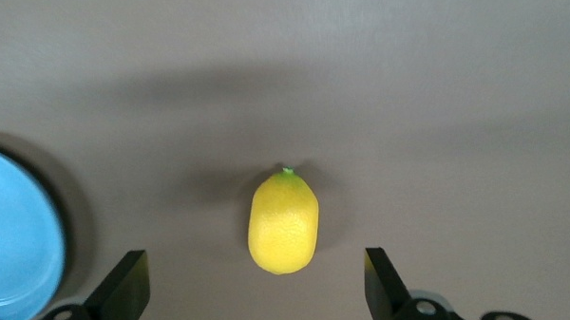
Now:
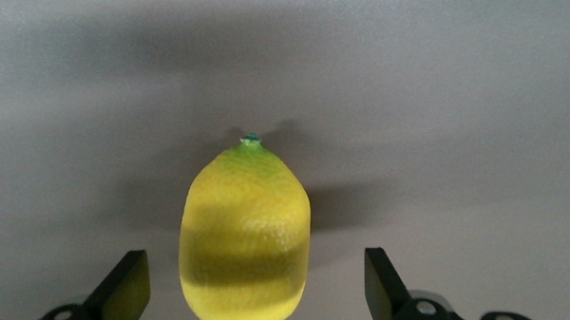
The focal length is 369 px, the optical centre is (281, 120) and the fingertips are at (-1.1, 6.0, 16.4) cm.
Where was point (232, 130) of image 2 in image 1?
[278, 164]
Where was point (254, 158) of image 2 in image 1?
[290, 178]
